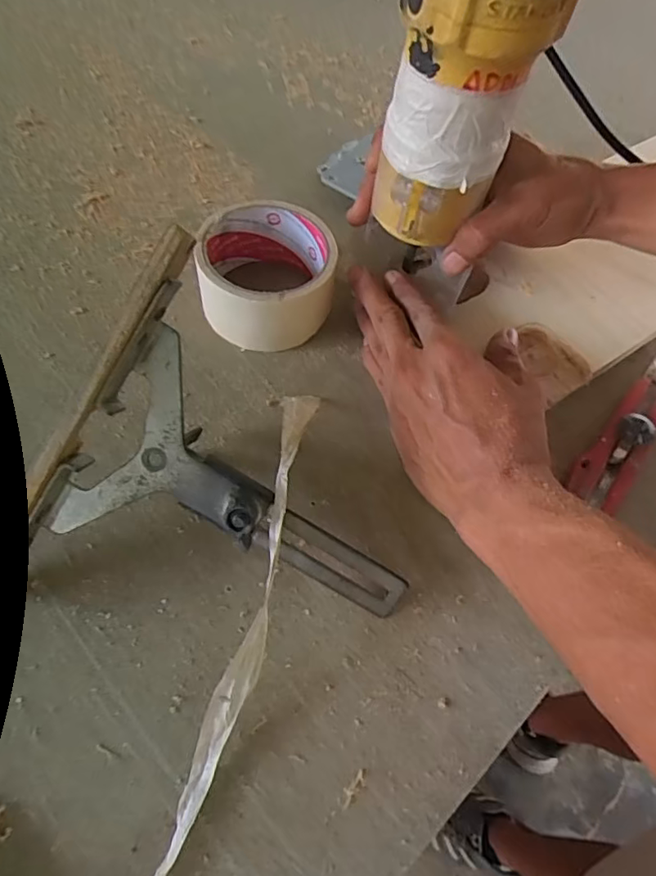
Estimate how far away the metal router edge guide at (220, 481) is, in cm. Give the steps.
Edges: (140, 444), (403, 596)
Real span ≈ 14.8 cm
Span in pixels = sqrt((403 - 140)^2 + (596 - 444)^2) = 304 px
Focal length ≈ 540 px
Distance = focal length * real span / span in pixels = 540 * 14.8 / 304 = 26.3 cm
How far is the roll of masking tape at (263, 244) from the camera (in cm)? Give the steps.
Edges: (265, 200), (265, 352)
Real span ≈ 10.2 cm
Span in pixels = 352 - 200 = 152 px
Distance = focal length * real span / span in pixels = 540 * 10.2 / 152 = 36.2 cm
